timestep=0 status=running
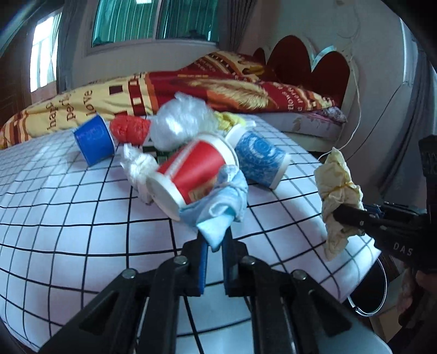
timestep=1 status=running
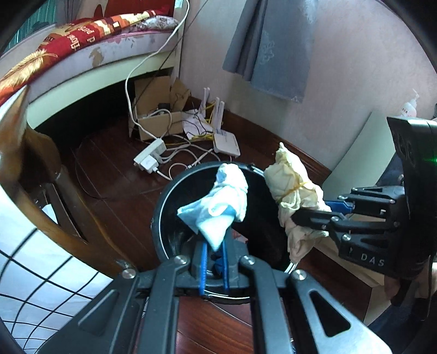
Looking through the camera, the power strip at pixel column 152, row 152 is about 574 millimeters away.
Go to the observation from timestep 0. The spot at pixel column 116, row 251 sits 131 millimeters from the camera.
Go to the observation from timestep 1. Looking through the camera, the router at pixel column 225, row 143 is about 681 millimeters away.
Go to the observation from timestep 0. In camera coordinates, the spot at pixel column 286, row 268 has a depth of 133 millimeters.
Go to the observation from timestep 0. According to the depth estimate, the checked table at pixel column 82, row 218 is 149 millimeters from the camera.
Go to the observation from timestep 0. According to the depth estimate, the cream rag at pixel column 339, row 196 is 141 millimeters from the camera.
